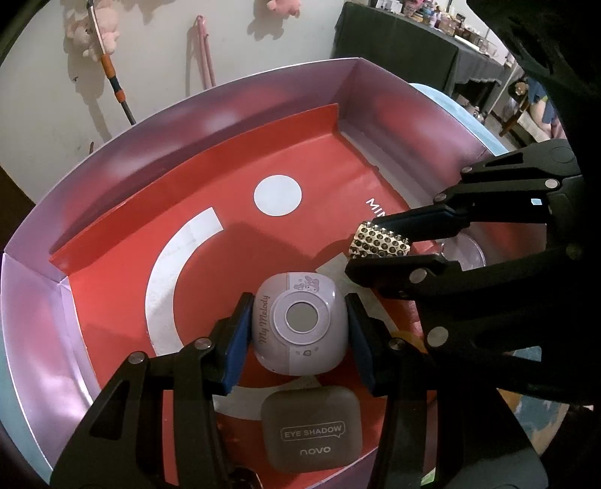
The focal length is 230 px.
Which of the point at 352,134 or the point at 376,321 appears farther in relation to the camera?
the point at 352,134

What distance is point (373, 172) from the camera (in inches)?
6.57

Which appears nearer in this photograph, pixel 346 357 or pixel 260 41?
pixel 346 357

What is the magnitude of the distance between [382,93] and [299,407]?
0.213 m

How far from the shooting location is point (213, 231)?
14.2cm

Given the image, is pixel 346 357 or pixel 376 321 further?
pixel 346 357

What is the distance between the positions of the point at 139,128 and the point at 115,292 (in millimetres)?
105

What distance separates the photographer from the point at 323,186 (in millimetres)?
159

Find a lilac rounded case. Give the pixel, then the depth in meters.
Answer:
[299,324], 0.098 meters

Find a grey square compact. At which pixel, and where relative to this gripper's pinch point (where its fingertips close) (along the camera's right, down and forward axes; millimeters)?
[310,433], offset (6, 54, -51)

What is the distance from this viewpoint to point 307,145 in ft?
0.562

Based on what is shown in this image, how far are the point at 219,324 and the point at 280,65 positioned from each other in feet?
4.233

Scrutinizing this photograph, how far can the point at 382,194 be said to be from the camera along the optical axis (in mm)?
160

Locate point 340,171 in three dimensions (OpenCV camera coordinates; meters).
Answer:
(0.031, -0.051, 0.165)

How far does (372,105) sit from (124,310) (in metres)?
0.239

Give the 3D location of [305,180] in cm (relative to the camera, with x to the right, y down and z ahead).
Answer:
(0.5, -4.2, 16.0)

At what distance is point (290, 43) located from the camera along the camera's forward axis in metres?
0.866

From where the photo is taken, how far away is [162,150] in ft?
0.382

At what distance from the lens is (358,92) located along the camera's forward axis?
164 millimetres
